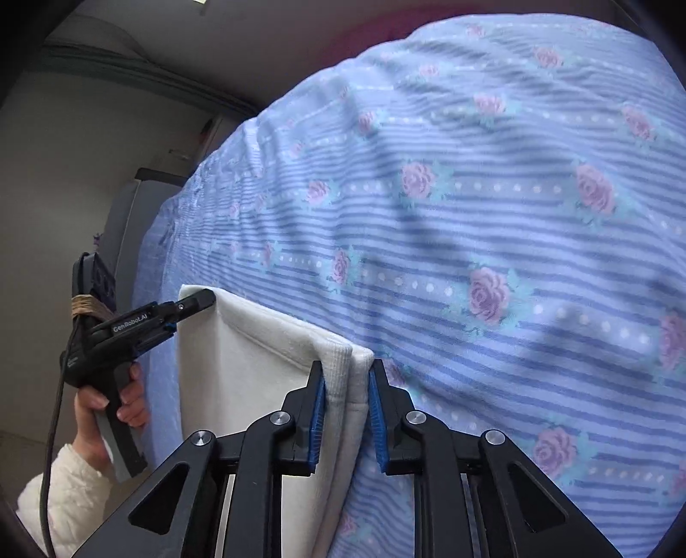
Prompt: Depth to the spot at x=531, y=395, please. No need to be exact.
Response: ~3 inches

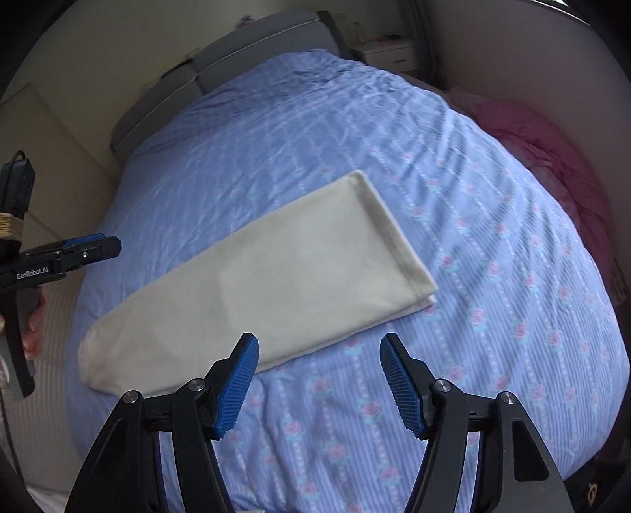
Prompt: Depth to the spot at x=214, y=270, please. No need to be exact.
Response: ~16 inches

